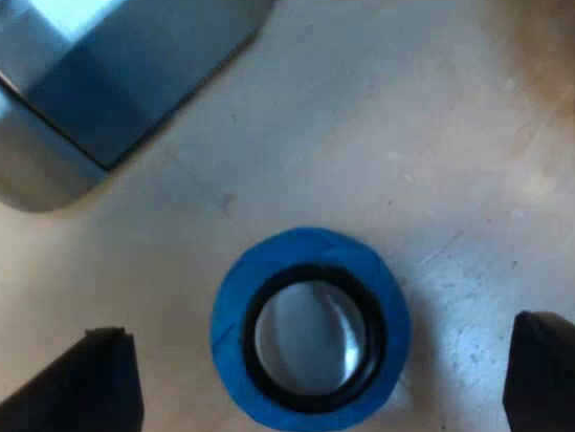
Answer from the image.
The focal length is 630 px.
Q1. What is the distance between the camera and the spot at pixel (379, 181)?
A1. 6.8 inches

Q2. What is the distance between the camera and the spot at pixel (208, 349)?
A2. 6.6 inches

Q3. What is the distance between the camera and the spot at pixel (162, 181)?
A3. 6.9 inches

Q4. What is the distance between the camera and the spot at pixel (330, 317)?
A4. 6.1 inches

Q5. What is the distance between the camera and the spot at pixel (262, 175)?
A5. 6.9 inches

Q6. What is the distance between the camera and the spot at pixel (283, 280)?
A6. 6.0 inches

